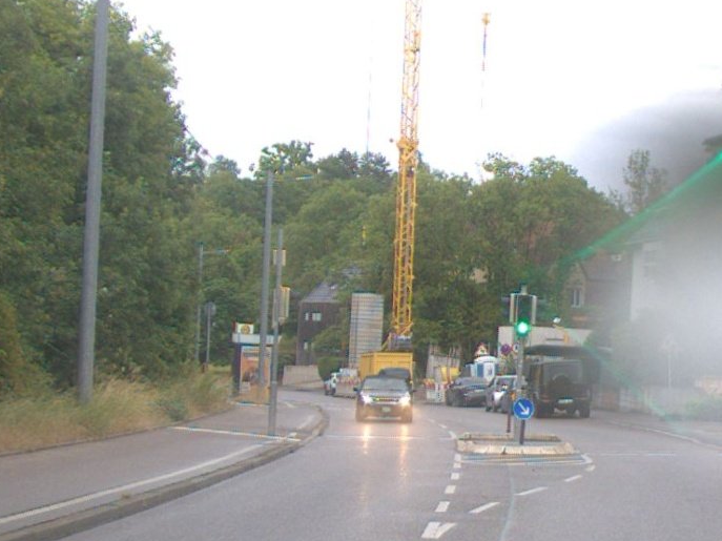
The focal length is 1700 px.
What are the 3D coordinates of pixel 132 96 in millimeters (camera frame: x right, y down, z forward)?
(-6710, -4935, 52528)

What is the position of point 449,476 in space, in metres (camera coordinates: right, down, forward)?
(1.29, 2.91, 25.09)

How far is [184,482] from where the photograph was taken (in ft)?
72.2

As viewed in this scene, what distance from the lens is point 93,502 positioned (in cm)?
1815

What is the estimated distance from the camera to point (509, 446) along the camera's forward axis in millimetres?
33362

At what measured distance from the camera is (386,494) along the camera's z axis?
21634 mm

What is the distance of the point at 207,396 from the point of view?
47.3 meters

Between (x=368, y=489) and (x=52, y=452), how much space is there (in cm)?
584

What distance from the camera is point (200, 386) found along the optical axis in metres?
47.4

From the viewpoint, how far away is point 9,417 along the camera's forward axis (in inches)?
1051

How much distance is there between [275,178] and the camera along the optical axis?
70291 millimetres

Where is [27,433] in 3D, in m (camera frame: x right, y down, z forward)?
(-4.88, 2.32, 25.93)

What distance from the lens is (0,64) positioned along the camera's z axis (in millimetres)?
39642
